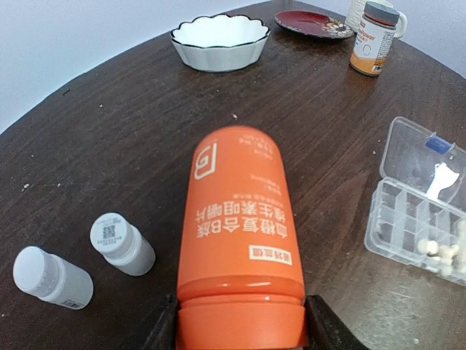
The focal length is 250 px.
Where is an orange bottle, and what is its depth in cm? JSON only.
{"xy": [242, 294], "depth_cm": 7.3}
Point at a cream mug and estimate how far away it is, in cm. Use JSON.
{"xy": [357, 10], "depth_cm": 38.6}
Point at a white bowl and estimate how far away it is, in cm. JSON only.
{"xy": [217, 51], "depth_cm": 26.9}
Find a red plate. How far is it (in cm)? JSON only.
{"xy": [303, 22], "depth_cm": 41.9}
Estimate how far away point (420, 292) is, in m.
0.147
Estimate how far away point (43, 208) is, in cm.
19.0
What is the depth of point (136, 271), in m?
0.152
